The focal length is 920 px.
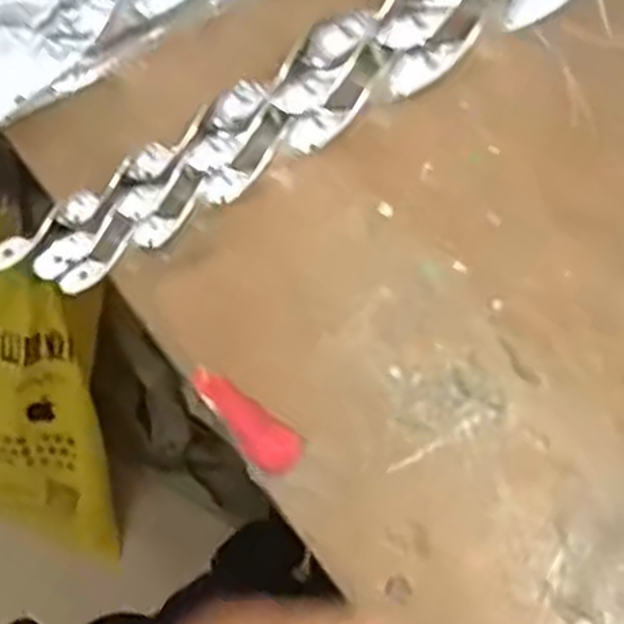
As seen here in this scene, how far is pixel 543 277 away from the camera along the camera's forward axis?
0.376 meters

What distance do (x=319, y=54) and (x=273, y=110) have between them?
37 mm

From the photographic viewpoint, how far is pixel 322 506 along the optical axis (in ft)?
1.088

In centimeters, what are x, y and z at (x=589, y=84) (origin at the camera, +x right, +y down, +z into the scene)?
(12.3, -10.1, 41.1)

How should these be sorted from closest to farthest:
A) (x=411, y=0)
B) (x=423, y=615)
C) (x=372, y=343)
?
(x=423, y=615), (x=372, y=343), (x=411, y=0)

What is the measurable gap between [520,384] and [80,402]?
26.09 inches

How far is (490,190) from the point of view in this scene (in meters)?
0.392

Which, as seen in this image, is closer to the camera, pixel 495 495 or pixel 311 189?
pixel 495 495

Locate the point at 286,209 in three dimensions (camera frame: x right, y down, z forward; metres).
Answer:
(-0.010, -0.043, 0.381)

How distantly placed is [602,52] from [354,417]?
0.205 m

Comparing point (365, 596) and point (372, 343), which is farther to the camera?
point (372, 343)

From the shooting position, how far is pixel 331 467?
338 millimetres

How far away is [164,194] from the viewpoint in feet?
1.213

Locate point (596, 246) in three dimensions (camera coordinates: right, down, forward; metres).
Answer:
(0.115, -0.027, 0.383)

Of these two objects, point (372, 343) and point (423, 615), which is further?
point (372, 343)

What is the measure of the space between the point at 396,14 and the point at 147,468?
731 millimetres

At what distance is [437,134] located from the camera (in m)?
0.396

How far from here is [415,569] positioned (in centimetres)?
32.5

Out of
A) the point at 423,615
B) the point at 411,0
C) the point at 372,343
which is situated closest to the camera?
the point at 423,615

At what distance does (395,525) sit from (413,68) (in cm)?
19.0

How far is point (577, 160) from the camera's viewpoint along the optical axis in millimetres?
397

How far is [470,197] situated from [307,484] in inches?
5.52

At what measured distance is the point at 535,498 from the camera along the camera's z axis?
33.7 cm
